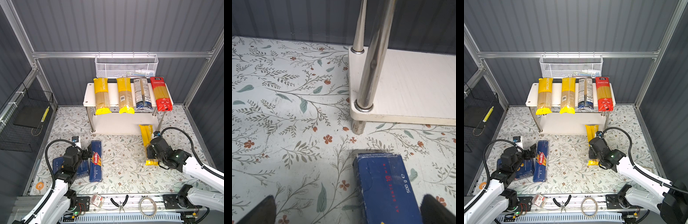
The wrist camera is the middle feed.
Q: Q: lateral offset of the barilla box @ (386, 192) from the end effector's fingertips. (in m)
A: right: 0.049
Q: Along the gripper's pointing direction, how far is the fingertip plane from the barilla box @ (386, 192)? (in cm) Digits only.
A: 6.5
